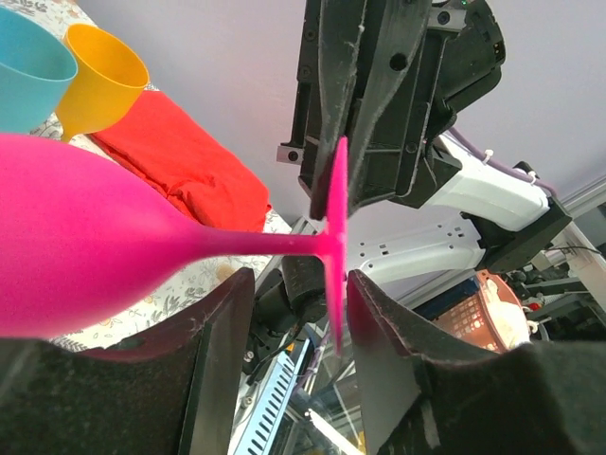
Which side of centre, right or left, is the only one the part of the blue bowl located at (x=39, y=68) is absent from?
Right.
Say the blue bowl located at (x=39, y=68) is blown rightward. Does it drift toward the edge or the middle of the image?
The middle.
